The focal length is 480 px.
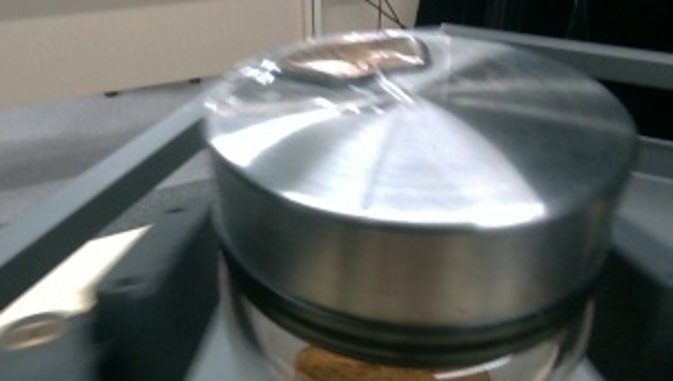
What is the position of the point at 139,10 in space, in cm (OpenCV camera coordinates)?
(-71.5, -65.5, 174.1)

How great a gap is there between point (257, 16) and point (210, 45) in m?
0.23

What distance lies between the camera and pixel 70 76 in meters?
1.74

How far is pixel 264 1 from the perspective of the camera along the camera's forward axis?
6.390ft

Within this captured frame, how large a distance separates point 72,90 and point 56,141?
0.39 metres

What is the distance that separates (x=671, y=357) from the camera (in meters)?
0.07

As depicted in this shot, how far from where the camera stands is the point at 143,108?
90.23 inches

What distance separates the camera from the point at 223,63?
198.3cm

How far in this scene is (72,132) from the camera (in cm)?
209.2

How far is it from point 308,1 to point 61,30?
94.8 centimetres

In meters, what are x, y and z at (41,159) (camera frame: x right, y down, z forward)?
(-1.184, -0.125, 1.928)

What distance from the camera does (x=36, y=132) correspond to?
2099 millimetres

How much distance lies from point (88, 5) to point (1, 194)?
750 millimetres

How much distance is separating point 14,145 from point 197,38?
907 millimetres

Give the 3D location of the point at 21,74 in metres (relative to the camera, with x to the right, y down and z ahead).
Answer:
(-1.091, -0.401, 1.659)

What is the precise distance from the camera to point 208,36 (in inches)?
74.97

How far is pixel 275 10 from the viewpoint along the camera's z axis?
1.99 meters
